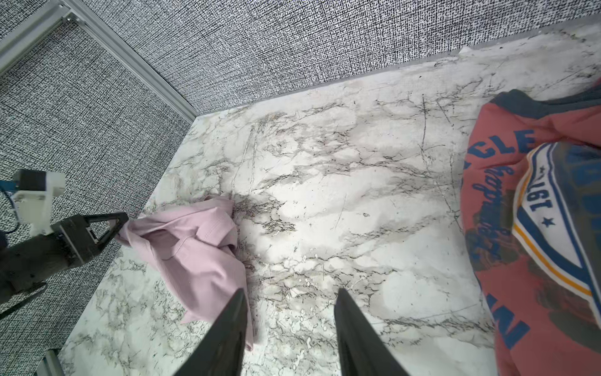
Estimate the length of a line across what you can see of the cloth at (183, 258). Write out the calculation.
Actual span ≈ 17.9 cm
Opposite edges: (172, 208), (198, 319)
Span in pixels = sqrt((198 - 172)^2 + (319 - 208)^2) = 114 px
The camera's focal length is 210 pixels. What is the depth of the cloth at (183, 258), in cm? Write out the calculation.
Depth = focal length * actual span / span in pixels = 210 * 17.9 / 114 = 33.0 cm
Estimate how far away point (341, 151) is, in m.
0.368
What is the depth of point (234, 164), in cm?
51.3
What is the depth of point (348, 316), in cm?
7.5
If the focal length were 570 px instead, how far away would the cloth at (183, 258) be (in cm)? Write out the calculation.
Depth = focal length * actual span / span in pixels = 570 * 17.9 / 114 = 89.5 cm
